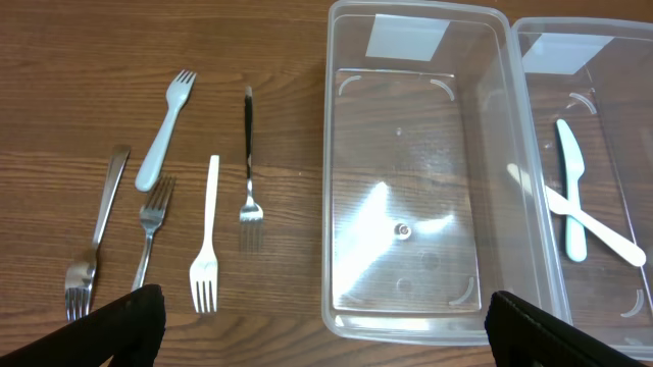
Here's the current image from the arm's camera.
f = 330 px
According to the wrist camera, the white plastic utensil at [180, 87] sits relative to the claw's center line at 0.3 cm up.
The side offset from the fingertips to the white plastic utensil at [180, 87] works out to 17.7 cm to the left.
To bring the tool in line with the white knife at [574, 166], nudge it right.
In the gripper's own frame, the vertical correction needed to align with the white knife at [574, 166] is 7.9 cm down.
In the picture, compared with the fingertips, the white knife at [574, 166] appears higher.
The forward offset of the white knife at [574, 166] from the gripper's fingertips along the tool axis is 28.8 cm.
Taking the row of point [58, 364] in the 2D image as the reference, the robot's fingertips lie above it.
